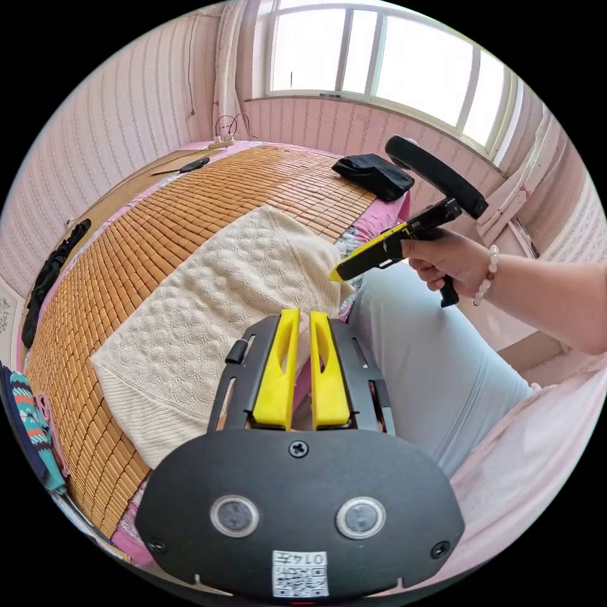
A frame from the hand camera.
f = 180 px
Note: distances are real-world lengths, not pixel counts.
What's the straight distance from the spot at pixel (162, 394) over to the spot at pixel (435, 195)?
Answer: Approx. 176.1 cm.
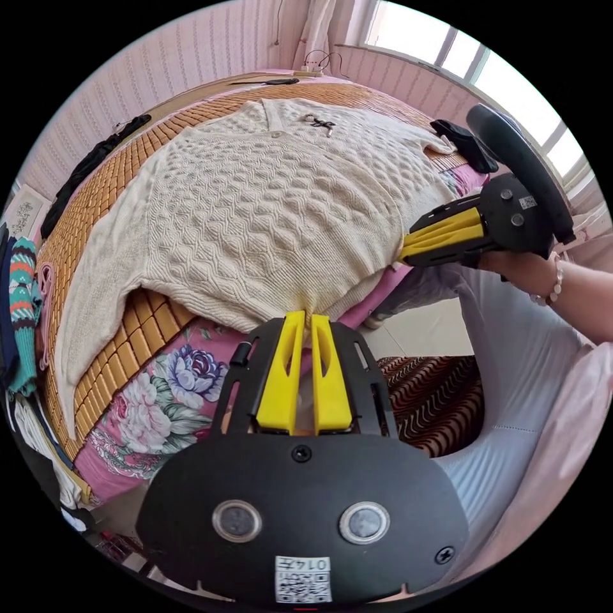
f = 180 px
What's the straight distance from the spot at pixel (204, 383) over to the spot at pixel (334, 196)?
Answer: Approx. 25.3 cm.
